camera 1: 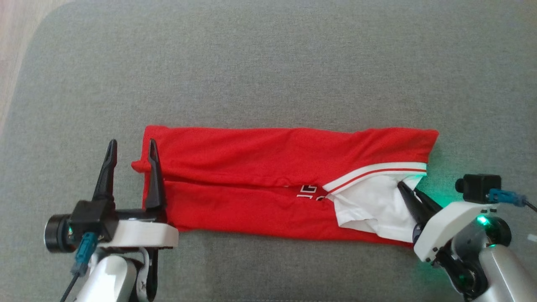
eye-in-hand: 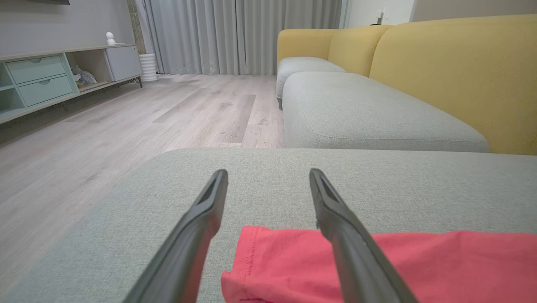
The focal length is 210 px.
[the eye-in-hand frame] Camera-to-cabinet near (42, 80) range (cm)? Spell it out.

One hundred thirty-six centimetres

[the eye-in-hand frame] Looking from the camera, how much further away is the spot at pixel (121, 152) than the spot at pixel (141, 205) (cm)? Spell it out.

Eighty-six centimetres

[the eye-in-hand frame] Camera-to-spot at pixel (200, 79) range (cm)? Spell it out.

Three hundred five centimetres

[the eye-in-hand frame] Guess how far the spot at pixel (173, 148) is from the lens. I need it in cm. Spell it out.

One hundred eighteen centimetres

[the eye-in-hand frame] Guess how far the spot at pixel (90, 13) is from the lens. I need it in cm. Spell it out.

Two hundred two centimetres

